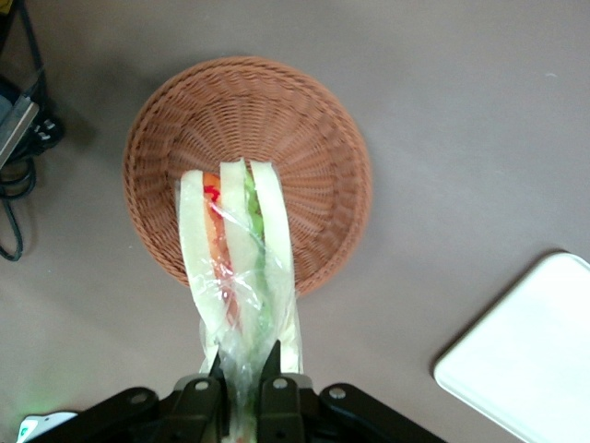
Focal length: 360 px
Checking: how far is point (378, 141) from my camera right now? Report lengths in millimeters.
445 mm.
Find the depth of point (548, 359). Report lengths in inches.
Point (548, 359) sits about 20.5 in away.
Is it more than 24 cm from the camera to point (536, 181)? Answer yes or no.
yes
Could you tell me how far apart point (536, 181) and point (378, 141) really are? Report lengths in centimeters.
Just about 20.7 cm.
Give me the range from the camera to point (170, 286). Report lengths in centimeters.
It's 52.1 cm away.
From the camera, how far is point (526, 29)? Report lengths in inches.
About 15.8 in from the camera.
